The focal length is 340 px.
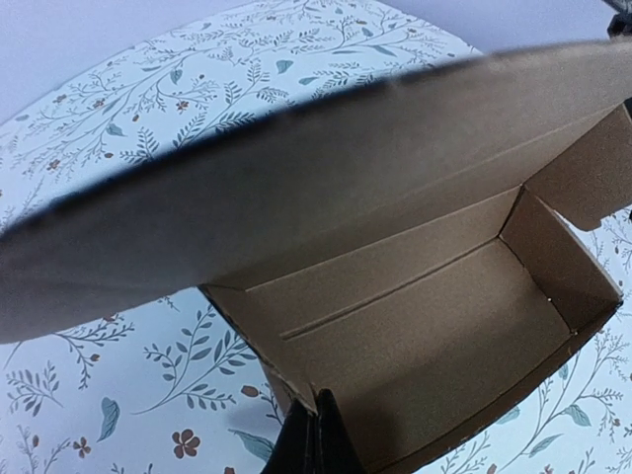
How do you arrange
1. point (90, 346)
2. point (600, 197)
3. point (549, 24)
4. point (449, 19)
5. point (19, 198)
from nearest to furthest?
1. point (600, 197)
2. point (90, 346)
3. point (19, 198)
4. point (549, 24)
5. point (449, 19)

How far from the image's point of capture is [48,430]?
0.138m

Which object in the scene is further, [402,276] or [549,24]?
[549,24]

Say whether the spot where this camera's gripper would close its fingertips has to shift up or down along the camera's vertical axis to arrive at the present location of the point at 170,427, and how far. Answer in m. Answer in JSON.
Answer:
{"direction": "down", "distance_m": 0.055}

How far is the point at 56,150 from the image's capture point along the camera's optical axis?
257 mm

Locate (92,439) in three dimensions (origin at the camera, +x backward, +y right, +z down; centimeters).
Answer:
(-14.1, -12.9, 12.1)

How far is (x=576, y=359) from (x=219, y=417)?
241mm

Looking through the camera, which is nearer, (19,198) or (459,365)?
(459,365)

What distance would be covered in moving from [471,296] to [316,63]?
0.283 meters

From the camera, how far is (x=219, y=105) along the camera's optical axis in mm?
292

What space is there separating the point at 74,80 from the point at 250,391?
41.7cm

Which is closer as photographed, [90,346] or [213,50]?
[90,346]

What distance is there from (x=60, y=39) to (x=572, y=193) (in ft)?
1.701

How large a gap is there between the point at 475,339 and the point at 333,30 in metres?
0.399

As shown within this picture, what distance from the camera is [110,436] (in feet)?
0.471

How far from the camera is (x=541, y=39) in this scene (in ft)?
1.172

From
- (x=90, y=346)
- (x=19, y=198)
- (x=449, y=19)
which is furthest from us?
(x=449, y=19)

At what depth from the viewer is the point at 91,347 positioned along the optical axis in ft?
0.559

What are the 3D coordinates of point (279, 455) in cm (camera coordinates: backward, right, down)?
(-6.0, -0.7, 4.7)

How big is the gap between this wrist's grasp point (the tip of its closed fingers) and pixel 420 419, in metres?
0.109

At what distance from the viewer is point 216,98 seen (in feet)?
0.977

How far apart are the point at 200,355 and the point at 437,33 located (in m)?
0.506

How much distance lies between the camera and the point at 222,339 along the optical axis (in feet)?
0.599

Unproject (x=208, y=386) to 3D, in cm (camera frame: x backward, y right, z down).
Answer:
(-16.7, -5.8, 8.6)

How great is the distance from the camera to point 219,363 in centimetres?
17.4

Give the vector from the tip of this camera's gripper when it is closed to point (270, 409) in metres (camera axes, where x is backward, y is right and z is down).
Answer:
(-0.071, -0.024, 0.043)

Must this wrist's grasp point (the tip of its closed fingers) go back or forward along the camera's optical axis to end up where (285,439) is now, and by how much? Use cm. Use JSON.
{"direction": "back", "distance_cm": 2.7}
